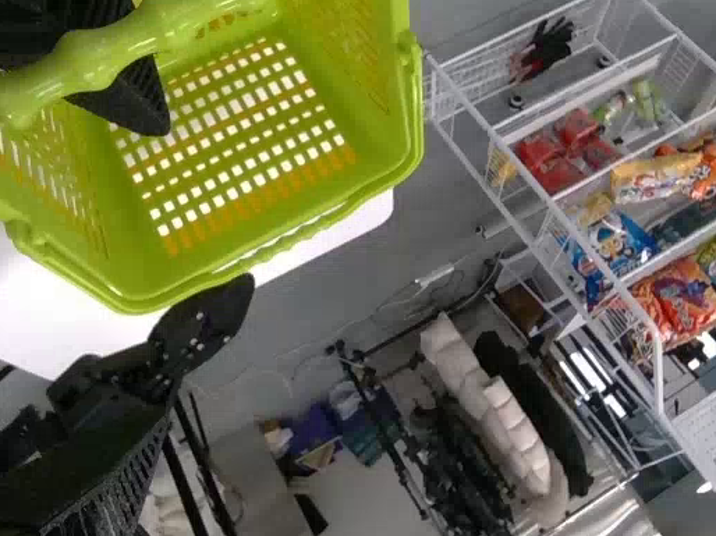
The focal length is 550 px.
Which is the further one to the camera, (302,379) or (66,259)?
(302,379)

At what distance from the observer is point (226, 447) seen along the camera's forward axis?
369.4 cm

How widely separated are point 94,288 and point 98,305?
1.427 feet

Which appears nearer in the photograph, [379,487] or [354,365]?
[354,365]

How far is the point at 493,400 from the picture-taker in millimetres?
3018

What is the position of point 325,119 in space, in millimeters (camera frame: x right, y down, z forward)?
(-27, -123, 456)

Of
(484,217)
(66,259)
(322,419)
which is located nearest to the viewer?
(66,259)

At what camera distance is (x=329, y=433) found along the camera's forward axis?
4.112m

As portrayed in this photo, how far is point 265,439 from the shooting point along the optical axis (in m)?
3.746

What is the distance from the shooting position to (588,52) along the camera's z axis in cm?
212.7

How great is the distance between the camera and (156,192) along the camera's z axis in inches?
17.46

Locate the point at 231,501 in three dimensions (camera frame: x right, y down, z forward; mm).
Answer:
(-562, 1048, 2459)

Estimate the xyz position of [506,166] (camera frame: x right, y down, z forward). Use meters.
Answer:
(0.433, -0.297, 1.578)

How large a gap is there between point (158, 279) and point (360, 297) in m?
2.621

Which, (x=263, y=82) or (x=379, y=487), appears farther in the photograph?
(x=379, y=487)

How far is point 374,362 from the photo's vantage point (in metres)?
3.764

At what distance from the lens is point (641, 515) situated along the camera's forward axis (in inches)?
128.65

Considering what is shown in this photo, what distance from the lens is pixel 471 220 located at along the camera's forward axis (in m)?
2.968

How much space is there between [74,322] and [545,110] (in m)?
1.397

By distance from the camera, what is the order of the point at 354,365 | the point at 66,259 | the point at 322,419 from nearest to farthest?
the point at 66,259
the point at 354,365
the point at 322,419

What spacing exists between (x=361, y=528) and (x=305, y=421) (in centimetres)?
116.9

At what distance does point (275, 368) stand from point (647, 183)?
2333 mm

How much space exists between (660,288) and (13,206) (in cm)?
157.4
